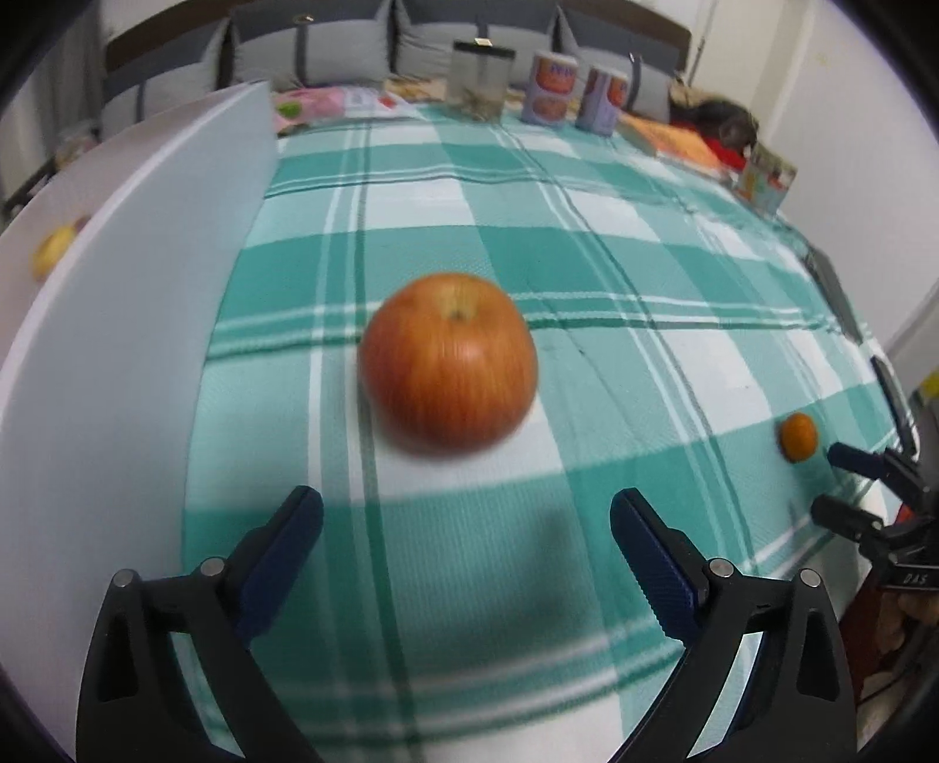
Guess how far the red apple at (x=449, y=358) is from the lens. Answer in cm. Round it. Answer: 11
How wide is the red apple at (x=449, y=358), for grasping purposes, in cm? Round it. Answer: 6
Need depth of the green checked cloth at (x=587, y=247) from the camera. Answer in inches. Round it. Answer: 9
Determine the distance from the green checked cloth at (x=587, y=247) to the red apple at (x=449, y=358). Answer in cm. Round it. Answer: 19
